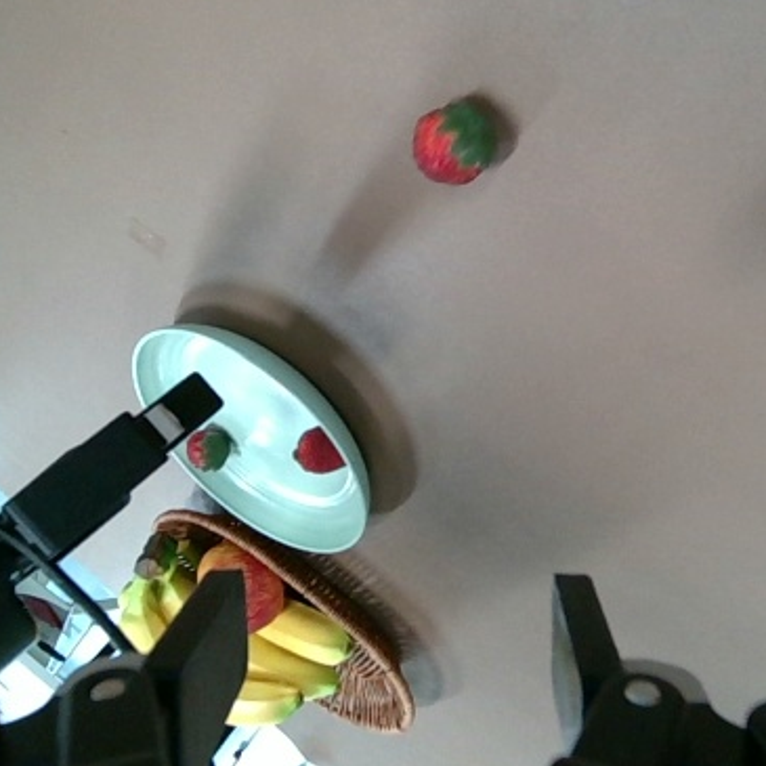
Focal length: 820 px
- left or right to line up w/ the red strawberry near (454, 135)? Answer in a sentence.
- I'm going with right.
- If the gripper moves 20 cm in the direction it points, is it still short of the pale mint-green plate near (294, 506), or not? Write 1 for yes and 0 for no.
- 1
- In the wrist cam, what up/down offset separates the end effector's pointing axis from the red strawberry near (454, 135)? Tell me briefly.
- 11.1 cm up relative to the gripper axis.
- I'm aiming for the pale mint-green plate: left or right from here? Tell me briefly.
- Going by the photo, left.
- Along the gripper's pointing direction, how far is the fingertip plane from the red strawberry near (454, 135)? Tell me briefly.
- Estimated 16.2 cm.
